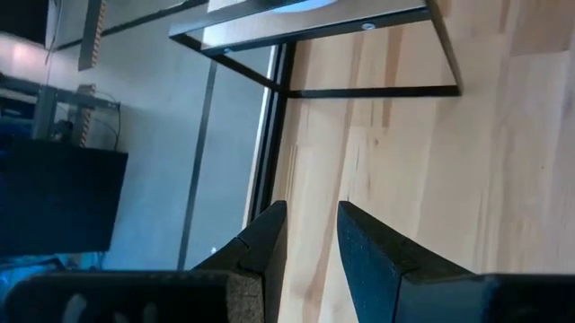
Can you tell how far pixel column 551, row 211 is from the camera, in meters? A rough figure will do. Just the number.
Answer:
0.23
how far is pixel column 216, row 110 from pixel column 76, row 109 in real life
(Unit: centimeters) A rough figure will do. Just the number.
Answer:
173
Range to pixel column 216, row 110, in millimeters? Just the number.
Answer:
1845
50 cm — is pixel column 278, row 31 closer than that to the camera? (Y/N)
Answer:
Y
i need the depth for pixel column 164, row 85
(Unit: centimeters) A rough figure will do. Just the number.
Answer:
225
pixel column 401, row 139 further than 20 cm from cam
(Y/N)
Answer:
Y
